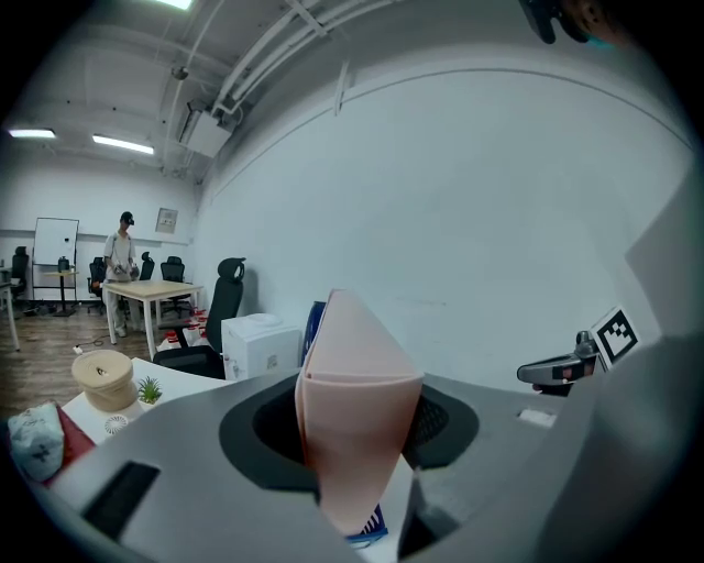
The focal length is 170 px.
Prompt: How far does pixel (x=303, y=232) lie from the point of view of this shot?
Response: 32.8 inches.

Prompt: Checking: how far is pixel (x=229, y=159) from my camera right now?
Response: 76.5 inches.

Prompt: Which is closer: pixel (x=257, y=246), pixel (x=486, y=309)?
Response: Pixel (x=486, y=309).

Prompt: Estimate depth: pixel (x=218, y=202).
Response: 75.4 inches.

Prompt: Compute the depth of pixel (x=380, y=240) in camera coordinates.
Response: 23.7 inches.

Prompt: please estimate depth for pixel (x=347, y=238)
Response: 26.8 inches.

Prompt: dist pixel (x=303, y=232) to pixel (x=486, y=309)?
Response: 33.4 inches.

